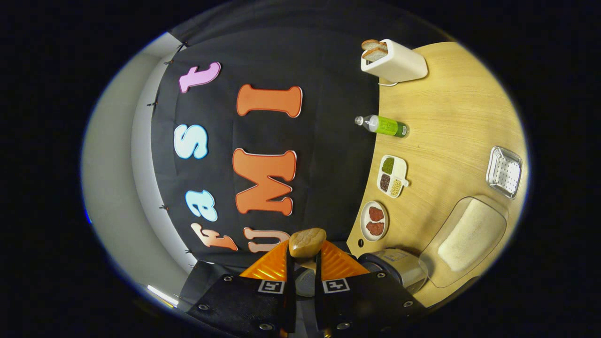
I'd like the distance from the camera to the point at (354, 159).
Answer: ~28.2 in.
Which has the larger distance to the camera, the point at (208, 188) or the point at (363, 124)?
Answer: The point at (208, 188).
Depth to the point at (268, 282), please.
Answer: ~2.5 in.
